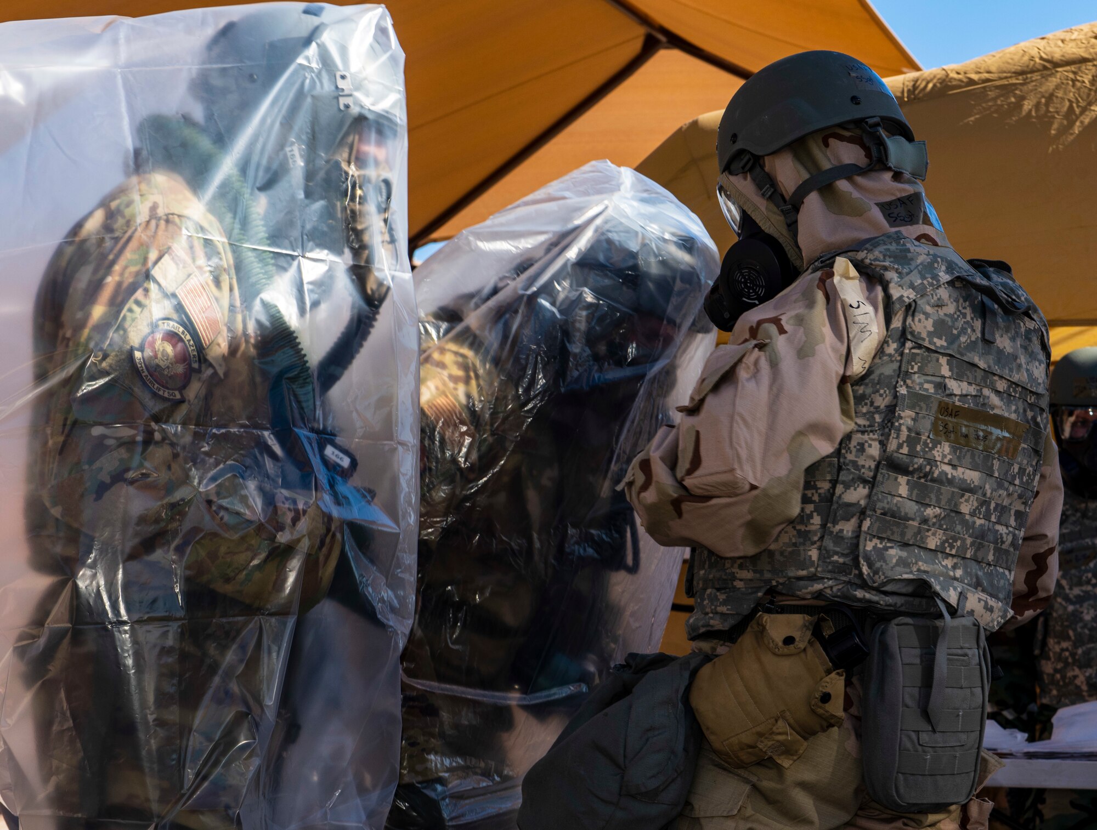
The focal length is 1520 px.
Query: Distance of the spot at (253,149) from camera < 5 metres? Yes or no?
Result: yes
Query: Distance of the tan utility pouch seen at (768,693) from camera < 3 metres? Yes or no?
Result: yes
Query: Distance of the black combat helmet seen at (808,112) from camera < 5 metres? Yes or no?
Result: yes
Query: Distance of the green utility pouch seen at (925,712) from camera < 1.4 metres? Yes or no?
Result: no
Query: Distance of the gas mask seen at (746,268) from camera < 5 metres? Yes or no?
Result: yes
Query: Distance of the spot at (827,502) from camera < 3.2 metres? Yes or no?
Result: yes
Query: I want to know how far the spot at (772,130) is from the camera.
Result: about 2.30 metres
